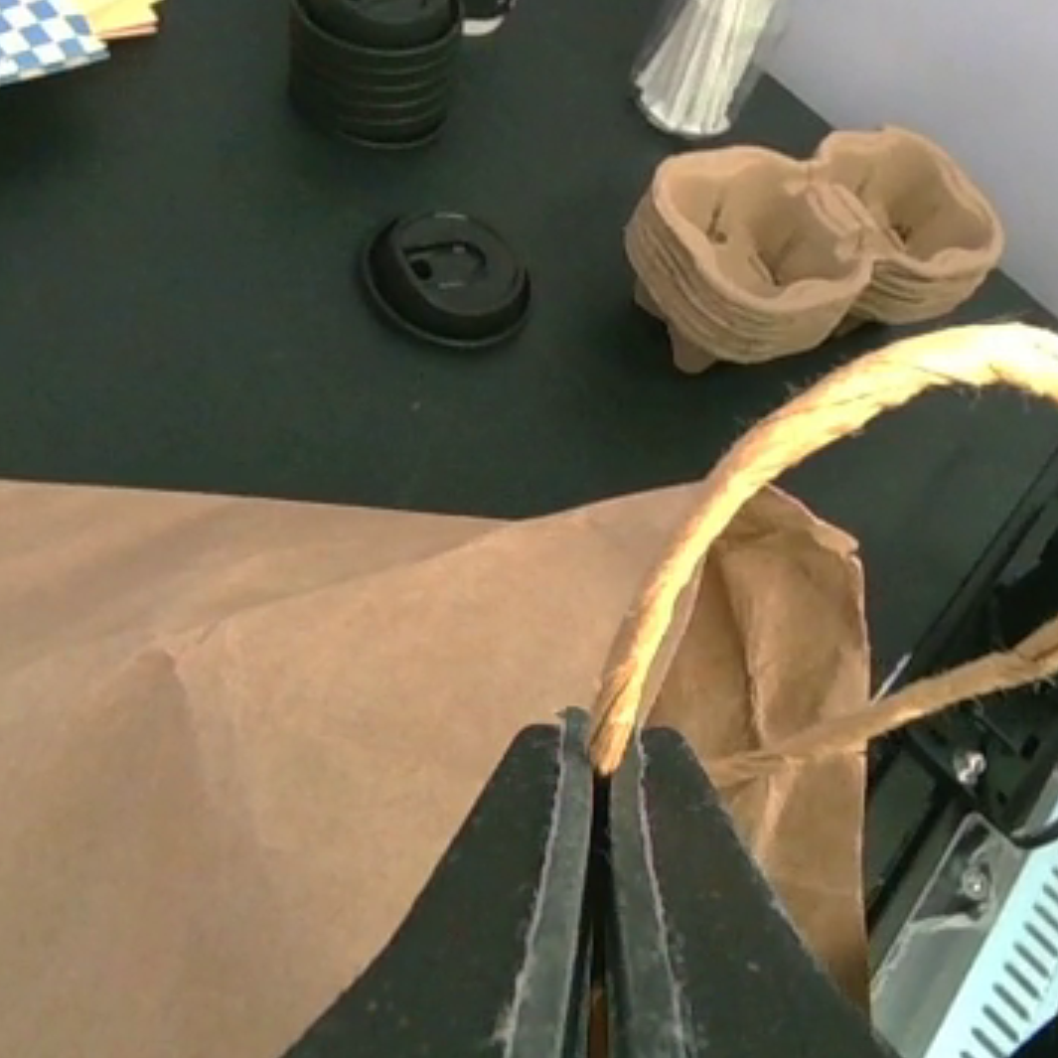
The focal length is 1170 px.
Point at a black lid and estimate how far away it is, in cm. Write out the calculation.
Position in the image: (448, 281)
Edge pixels: (365, 280), (529, 280)
Apparent size = 529 - 365 = 164 px
Actual size ≈ 8.1 cm
Depth = focal length · actual size / apparent size = 1170 · 8.1 / 164 = 57.8 cm
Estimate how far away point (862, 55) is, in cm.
82.9
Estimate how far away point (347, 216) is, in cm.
59.7
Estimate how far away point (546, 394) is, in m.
0.576
